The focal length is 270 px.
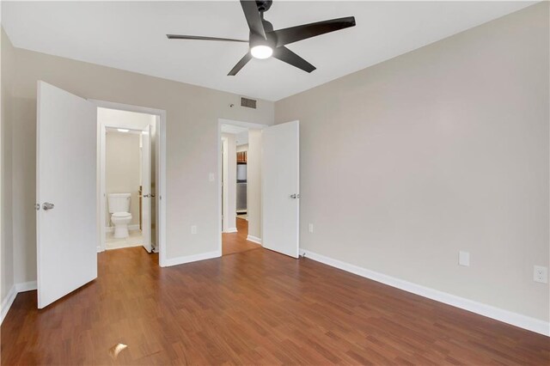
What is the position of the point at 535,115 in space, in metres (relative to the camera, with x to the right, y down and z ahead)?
(1.98, -0.51, 2.06)

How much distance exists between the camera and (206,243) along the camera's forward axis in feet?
12.9

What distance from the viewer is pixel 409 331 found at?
6.83 ft

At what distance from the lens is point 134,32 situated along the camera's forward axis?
2.43 m

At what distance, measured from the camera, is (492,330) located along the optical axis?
210cm

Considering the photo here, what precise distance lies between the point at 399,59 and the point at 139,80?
3.03m

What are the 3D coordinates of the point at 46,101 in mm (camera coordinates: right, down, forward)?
(-2033, -724, 2426)

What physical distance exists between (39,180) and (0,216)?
416 mm

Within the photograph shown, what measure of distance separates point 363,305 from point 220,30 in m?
2.80

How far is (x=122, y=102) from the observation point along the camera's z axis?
3252 mm

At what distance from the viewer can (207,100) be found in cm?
392

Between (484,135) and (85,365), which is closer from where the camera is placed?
(85,365)

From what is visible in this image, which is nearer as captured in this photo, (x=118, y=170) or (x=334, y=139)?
(x=334, y=139)

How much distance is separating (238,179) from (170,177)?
5279 mm

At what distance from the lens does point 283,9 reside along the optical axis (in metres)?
2.09

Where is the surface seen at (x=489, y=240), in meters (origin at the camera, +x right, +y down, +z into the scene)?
(1.81, 0.49, 2.30)

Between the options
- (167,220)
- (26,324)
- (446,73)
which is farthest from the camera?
(167,220)

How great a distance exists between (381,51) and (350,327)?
263 cm

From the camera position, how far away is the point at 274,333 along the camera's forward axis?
2.03 meters

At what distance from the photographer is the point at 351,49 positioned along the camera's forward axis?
2760 millimetres

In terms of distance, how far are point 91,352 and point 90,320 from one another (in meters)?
0.51

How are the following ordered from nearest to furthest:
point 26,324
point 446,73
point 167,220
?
point 26,324, point 446,73, point 167,220

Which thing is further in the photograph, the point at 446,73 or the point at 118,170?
the point at 118,170
